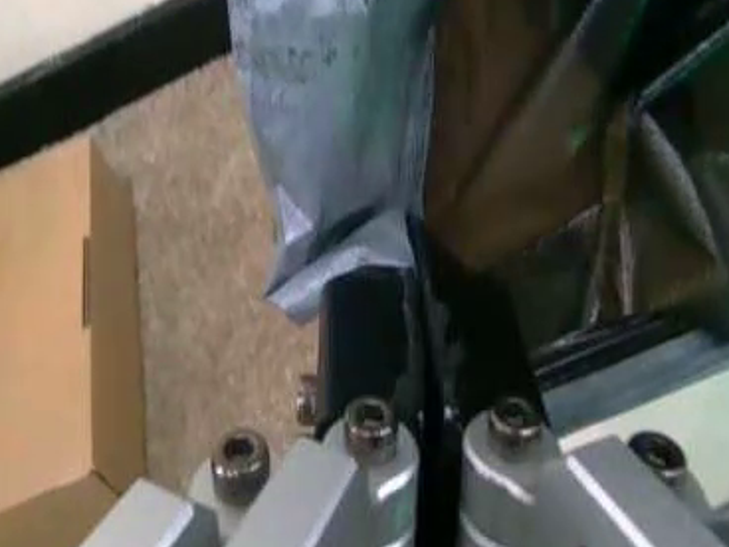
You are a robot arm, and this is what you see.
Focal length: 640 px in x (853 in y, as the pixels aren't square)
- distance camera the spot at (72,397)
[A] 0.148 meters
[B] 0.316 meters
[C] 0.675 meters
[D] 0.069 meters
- B
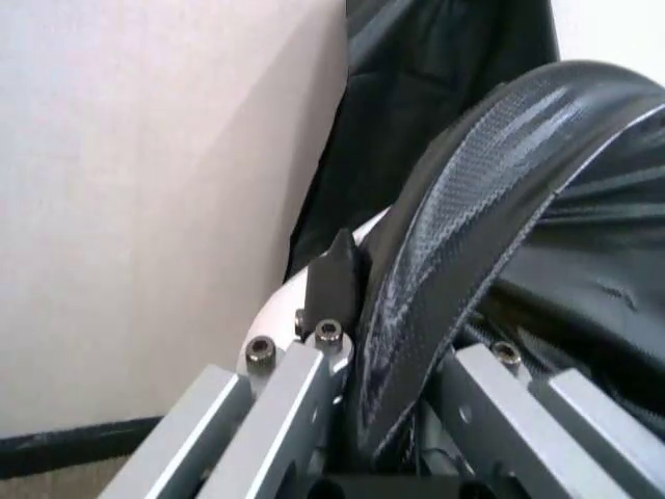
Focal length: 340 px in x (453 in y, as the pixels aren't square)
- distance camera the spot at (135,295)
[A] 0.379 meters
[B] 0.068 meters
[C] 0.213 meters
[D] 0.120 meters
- A
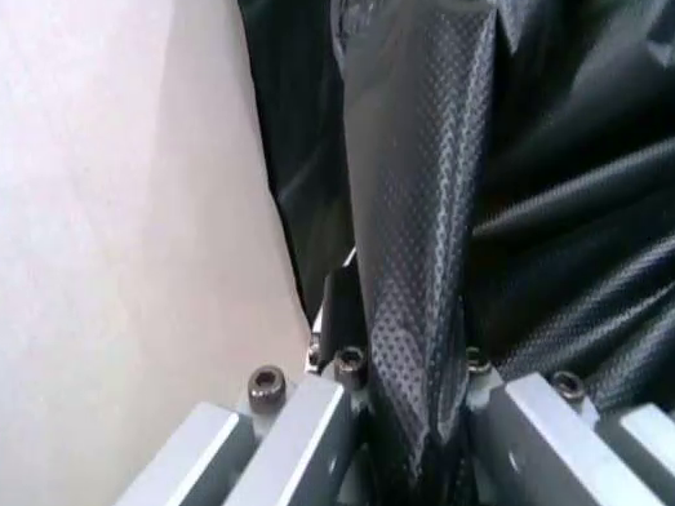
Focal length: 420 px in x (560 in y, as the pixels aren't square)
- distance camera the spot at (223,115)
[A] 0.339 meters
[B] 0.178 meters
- A
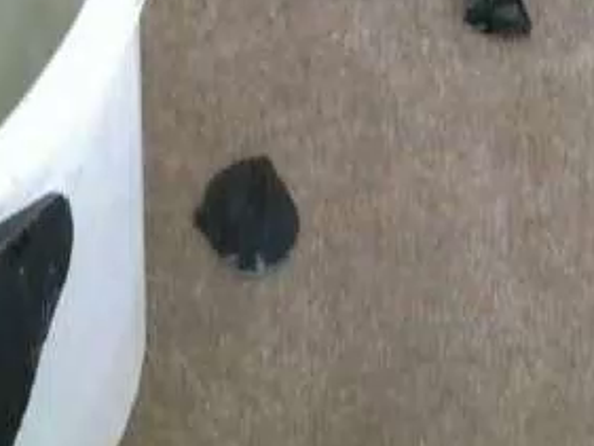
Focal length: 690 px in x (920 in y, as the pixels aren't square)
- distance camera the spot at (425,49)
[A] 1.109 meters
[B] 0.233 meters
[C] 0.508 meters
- C
